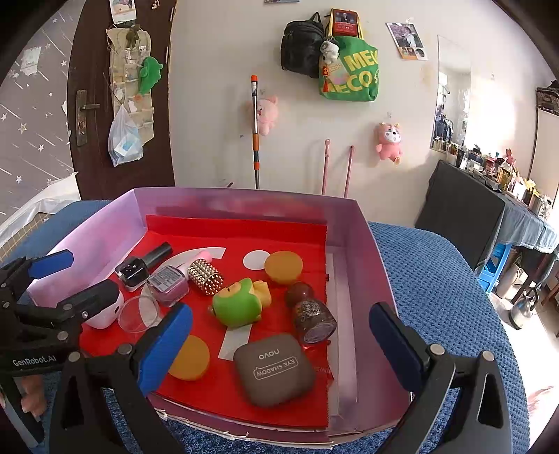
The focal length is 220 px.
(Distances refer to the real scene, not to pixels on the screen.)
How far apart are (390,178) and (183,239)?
130.3 centimetres

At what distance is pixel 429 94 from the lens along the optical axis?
2.730ft

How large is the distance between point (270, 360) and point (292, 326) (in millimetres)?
47

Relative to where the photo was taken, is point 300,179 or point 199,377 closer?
point 199,377

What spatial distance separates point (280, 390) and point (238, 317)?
0.063 m

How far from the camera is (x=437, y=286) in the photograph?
0.681ft

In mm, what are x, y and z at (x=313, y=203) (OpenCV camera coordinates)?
(38, -44, 237)

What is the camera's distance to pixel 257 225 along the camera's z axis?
254mm

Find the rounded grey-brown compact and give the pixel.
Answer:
[273,370]

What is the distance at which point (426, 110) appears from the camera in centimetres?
90.1

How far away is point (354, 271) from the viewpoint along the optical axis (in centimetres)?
19.6

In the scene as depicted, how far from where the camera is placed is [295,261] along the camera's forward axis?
0.686ft

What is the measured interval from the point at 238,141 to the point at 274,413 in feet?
4.383

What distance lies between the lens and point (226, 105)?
106.8 centimetres

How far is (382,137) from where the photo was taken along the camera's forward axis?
1.001 m

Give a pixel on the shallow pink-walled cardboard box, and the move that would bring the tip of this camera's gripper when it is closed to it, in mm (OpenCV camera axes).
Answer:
(364, 251), offset (72, -29, 47)

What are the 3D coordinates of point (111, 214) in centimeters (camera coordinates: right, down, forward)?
(-22.6, -3.8, 22.1)

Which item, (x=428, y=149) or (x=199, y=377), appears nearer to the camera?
(x=199, y=377)

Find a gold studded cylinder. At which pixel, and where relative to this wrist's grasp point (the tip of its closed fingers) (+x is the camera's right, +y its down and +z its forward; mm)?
(206, 277), offset (-69, -4, 58)

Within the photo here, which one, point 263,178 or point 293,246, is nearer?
point 293,246
